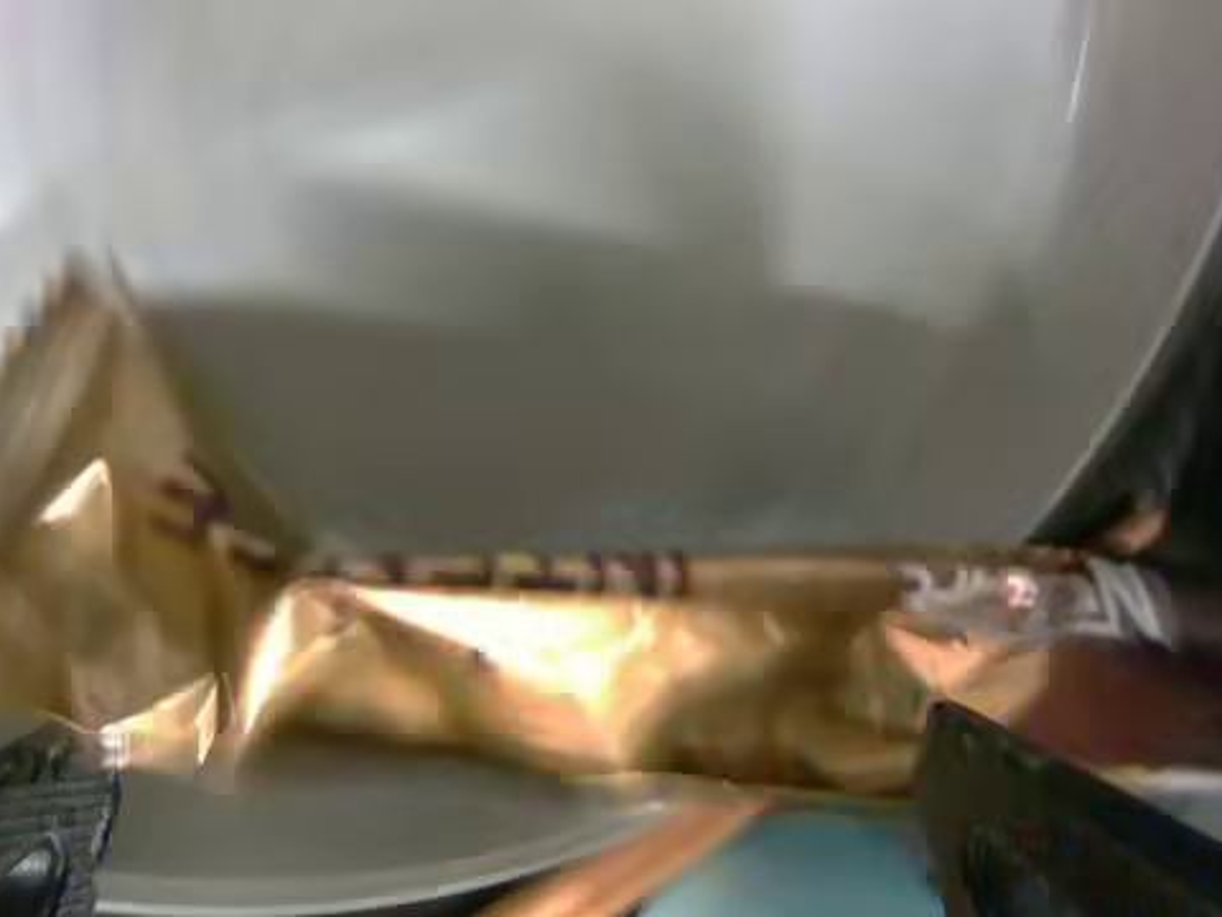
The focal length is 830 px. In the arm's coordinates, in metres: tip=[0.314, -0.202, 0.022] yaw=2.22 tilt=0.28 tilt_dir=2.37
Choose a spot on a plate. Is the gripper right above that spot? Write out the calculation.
Plate: pixel (596, 230)
Spot straight below the gripper: (502, 724)
Offset right in the image ≈ 0.017 m
Offset up in the image ≈ 0.055 m
Image right, in the arm's axes = (cos(yaw), sin(yaw)) = (cos(2.22), sin(2.22)) = (-0.605, 0.797)
Image up, in the arm's axes = (-sin(yaw), cos(yaw)) = (-0.797, -0.605)
Move = offset right × image right + offset up × image up = 0.017 × (-0.605, 0.797) + 0.055 × (-0.797, -0.605) = (-0.054, -0.020) m
Target = tip + move = (0.314, -0.202) + (-0.054, -0.020) = (0.260, -0.222) m
Length of the move = √((-0.054)² + (-0.020)²) = 0.058 m
Lined up (within 0.02 m)? 0.058 ≥ 0.02, so no
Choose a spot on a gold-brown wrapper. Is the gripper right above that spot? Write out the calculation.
Gold-brown wrapper: pixel (546, 650)
Spot straight below the gripper: (502, 724)
Offset right in the image ≈ 0.005 m
Offset up in the image ≈ 0.010 m
Image right, in the arm's axes = (cos(yaw), sin(yaw)) = (cos(2.22), sin(2.22)) = (-0.605, 0.797)
Image up, in the arm's axes = (-sin(yaw), cos(yaw)) = (-0.797, -0.605)
Move = offset right × image right + offset up × image up = 0.005 × (-0.605, 0.797) + 0.010 × (-0.797, -0.605) = (-0.011, -0.002) m
Target = tip + move = (0.314, -0.202) + (-0.011, -0.002) = (0.303, -0.204) m
Length of the move = √((-0.011)² + (-0.002)²) = 0.011 m
Lined up (within 0.02 m)? 0.011 < 0.02, so yes
